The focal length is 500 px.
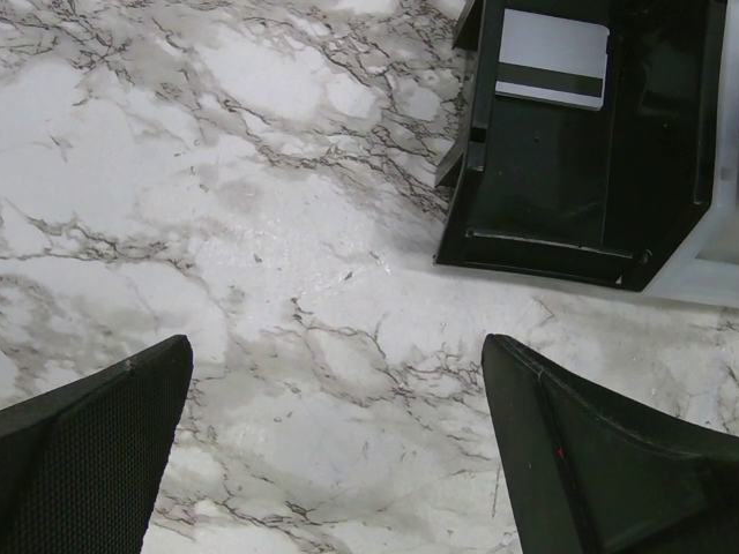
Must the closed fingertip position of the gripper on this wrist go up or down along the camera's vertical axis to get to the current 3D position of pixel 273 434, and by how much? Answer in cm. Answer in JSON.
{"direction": "down", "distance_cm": 7.3}

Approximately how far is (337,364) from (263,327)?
0.049 m

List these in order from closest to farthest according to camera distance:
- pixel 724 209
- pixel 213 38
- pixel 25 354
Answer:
pixel 724 209 < pixel 25 354 < pixel 213 38

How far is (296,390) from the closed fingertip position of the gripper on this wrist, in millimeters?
158

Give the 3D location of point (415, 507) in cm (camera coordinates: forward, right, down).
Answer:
(29.6, 2.7, 13.7)

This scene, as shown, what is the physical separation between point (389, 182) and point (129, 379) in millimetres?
227

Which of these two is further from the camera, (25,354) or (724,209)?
(25,354)

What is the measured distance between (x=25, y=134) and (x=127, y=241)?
9.0 centimetres

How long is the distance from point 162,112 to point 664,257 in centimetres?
29.8

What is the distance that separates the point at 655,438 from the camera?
7.3 centimetres

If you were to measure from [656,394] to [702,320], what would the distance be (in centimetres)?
5.6

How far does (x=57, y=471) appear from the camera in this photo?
0.263ft

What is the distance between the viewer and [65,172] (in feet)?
0.971

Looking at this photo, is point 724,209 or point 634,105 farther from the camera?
point 634,105

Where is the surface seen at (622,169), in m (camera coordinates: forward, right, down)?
(0.303, 0.153, -0.065)

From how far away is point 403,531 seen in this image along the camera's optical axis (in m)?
0.294

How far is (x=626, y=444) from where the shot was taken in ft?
0.237

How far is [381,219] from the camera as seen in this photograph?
0.307m

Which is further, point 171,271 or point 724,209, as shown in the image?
point 171,271

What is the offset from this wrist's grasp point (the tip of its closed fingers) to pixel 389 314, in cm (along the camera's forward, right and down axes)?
(15.4, 2.2, 0.2)

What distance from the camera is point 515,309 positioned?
309 millimetres

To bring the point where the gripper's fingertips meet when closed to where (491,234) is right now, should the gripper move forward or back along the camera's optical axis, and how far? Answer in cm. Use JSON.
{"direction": "forward", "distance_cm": 11.5}

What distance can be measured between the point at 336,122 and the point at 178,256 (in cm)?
12.6

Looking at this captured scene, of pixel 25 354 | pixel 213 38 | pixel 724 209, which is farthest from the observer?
pixel 213 38

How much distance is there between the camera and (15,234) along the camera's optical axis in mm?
291

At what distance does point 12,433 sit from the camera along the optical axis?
2.93 inches

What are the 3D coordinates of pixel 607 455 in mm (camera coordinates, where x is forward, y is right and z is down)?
(78, 37, 28)
